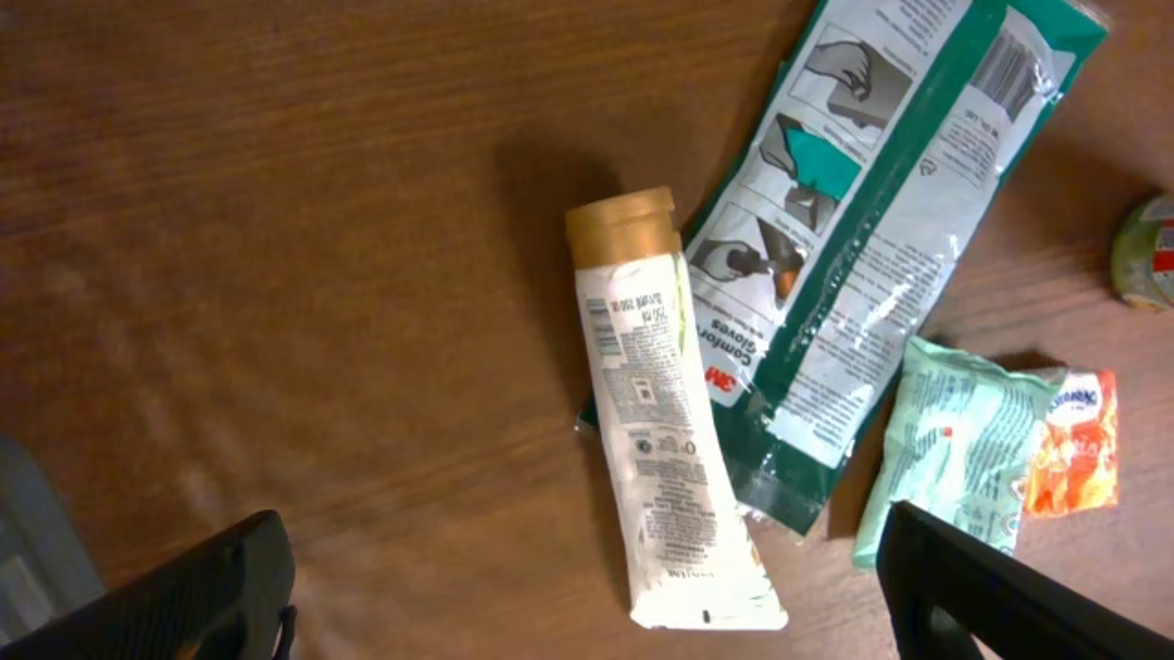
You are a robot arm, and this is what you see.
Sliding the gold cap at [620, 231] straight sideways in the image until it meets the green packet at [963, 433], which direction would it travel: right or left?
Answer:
right
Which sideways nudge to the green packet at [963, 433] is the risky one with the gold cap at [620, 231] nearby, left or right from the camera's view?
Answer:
left
